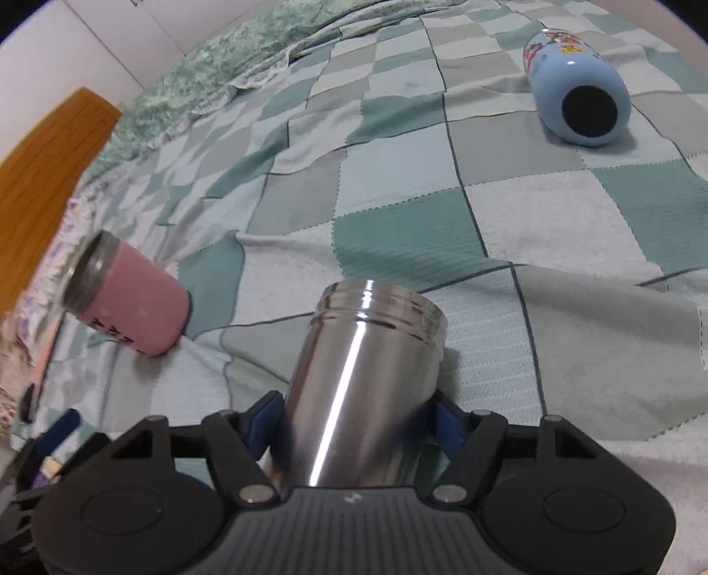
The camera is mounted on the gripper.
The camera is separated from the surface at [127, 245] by 0.22 m.
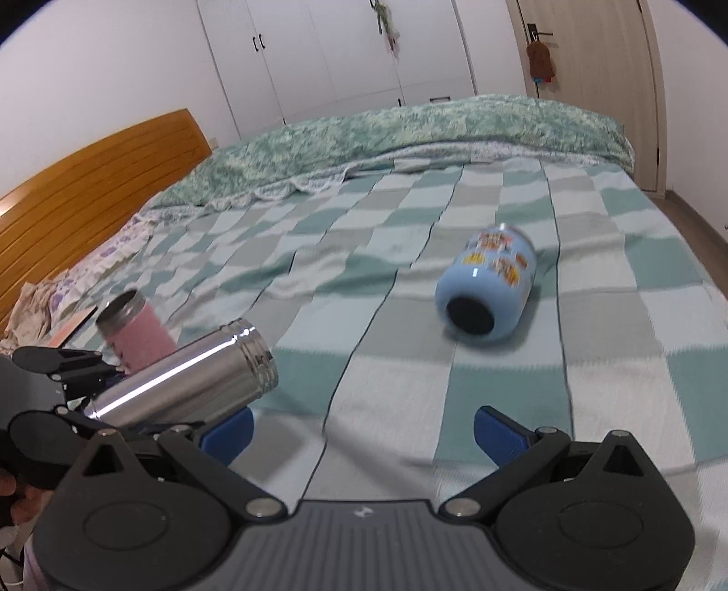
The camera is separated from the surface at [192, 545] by 0.04 m.
